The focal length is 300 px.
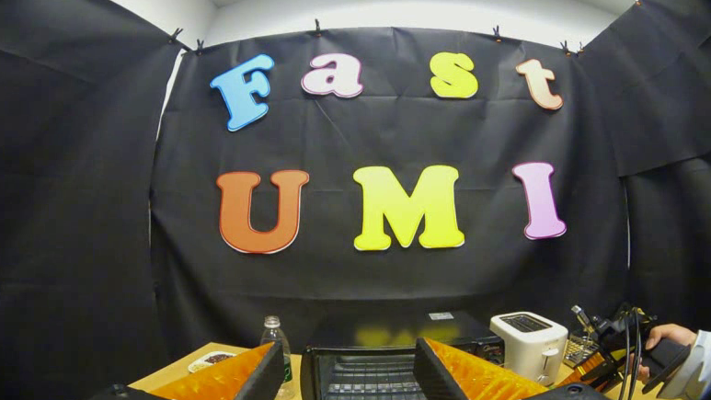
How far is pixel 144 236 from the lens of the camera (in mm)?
756

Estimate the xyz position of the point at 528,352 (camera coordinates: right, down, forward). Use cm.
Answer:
(31.0, 30.2, 38.8)

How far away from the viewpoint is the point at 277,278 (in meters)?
0.818

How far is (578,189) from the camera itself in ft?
2.586

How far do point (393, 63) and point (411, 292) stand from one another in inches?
36.17

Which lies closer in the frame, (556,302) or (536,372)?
(536,372)

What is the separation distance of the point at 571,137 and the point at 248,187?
3.677 ft

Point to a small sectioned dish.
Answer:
[211,360]

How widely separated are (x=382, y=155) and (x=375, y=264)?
15.11 inches

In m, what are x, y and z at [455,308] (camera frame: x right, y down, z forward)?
(0.291, 0.352, 0.759)

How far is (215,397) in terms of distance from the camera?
7.3cm

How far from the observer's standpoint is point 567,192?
0.798m

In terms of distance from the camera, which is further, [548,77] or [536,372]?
[548,77]

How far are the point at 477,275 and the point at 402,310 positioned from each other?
249 mm

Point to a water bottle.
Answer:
[273, 328]

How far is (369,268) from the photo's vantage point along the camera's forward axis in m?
0.822

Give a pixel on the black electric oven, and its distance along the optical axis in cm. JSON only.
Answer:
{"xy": [368, 377], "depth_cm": 47.4}

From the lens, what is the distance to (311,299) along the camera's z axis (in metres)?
0.801

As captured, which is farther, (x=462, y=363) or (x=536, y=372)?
(x=536, y=372)

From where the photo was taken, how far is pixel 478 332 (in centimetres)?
40.9
